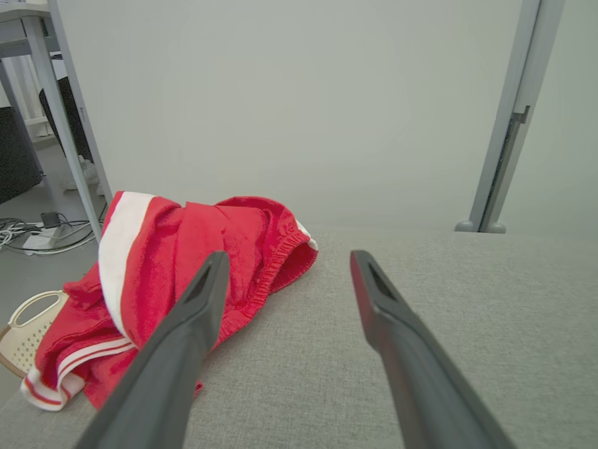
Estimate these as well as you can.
- How far back from the lens is the garment at (178, 262)?
(A) 24.7 cm
(B) 51.7 cm
(C) 108.2 cm
(D) 11.8 cm
- A
- Say the depth of the spot at (122, 305).
(A) 35.3 cm
(B) 21.8 cm
- B
- need distance the garment at (178, 262) to the spot at (148, 59)
(A) 66.2 cm
(B) 41.7 cm
- A
- Checking: how far is the spot at (430, 261) from the spot at (408, 102)?
(A) 14.5 cm
(B) 25.0 cm
(C) 74.9 cm
(D) 43.3 cm
- D
- Let me know the depth of the spot at (73, 352).
(A) 12.9 cm
(B) 65.1 cm
(C) 22.1 cm
(D) 38.0 cm
- C
- How much greater is the camera distance to the spot at (265, 65) than to the spot at (430, 261)?
(A) 31.4 cm
(B) 46.6 cm
(C) 14.3 cm
(D) 21.2 cm
- A
- Is the spot at (148, 59) at less than 36 cm from the camera?
(A) No
(B) Yes
- A
- Work out how far the spot at (265, 65) is from the spot at (73, 352).
(A) 63.8 cm
(B) 94.2 cm
(C) 43.2 cm
(D) 139.2 cm
- A
